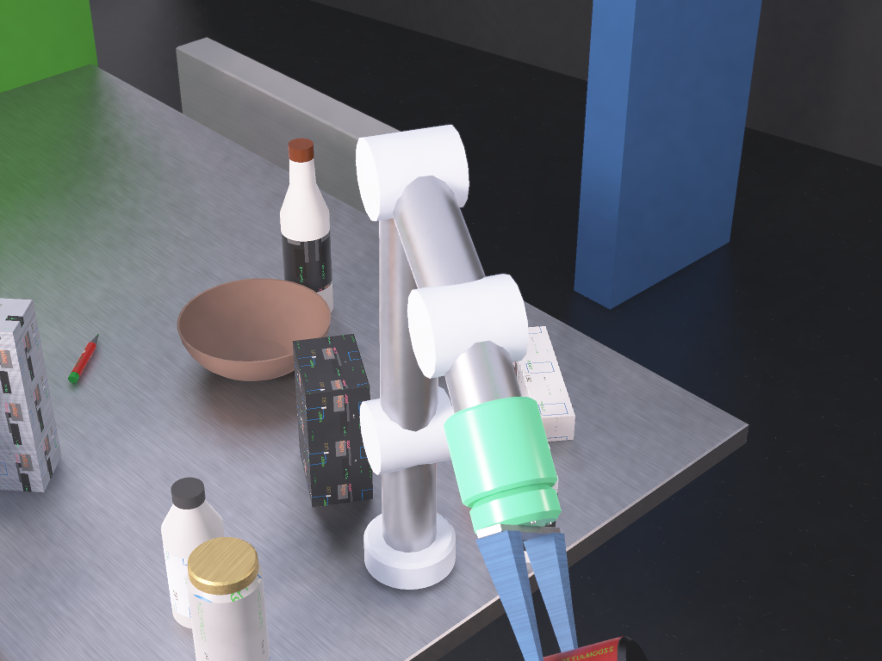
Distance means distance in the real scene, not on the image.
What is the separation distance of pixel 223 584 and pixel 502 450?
12.35 inches

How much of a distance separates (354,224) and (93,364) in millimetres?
451

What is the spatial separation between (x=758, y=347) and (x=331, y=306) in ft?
4.733

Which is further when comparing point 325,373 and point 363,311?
point 363,311

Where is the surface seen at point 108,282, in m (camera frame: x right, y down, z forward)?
(-0.434, -0.062, 1.881)

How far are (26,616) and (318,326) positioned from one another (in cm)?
52.0

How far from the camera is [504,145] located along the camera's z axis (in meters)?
3.789

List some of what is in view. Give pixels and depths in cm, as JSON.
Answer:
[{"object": "marker", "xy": [83, 361], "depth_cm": 171.6}, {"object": "bottle", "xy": [306, 225], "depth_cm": 173.4}]

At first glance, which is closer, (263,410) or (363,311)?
(263,410)

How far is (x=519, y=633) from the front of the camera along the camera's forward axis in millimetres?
1021

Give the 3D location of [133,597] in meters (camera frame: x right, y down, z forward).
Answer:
(-0.299, 0.261, 1.404)

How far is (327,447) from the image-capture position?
147.4 centimetres

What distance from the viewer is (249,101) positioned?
9.402ft

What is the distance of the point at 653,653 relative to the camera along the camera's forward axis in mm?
2303

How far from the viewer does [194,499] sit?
130.0 centimetres

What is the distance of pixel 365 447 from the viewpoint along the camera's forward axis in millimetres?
1374

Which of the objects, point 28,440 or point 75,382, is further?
point 75,382

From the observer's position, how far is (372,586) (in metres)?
1.418
